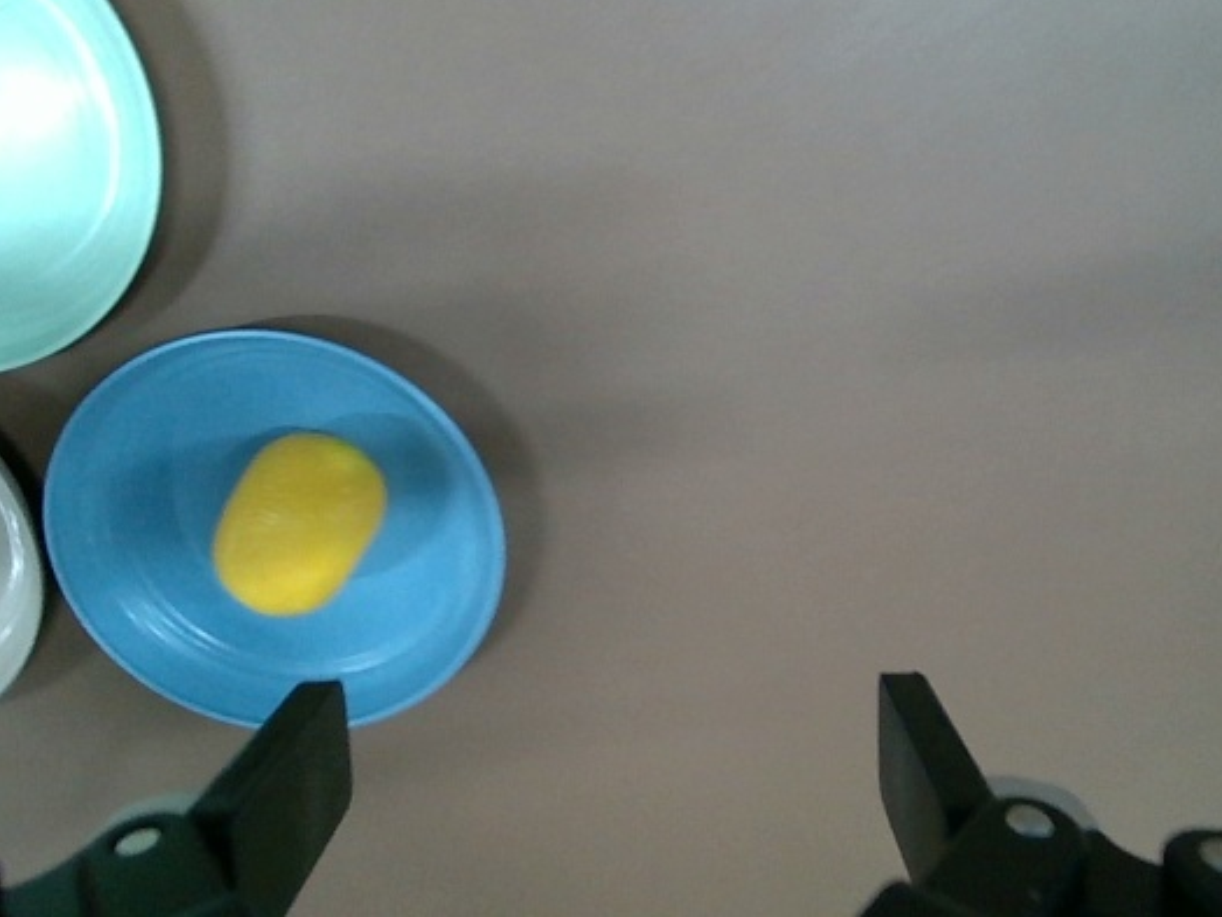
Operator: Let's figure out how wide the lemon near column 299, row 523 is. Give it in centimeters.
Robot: It measures about 5.7 centimeters.
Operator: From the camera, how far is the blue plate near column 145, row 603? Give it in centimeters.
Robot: I'd say 42.3 centimeters.
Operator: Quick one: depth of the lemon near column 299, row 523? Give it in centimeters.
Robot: Around 36.2 centimeters.
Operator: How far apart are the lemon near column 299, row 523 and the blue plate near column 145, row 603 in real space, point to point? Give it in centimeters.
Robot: My estimate is 12.7 centimeters.
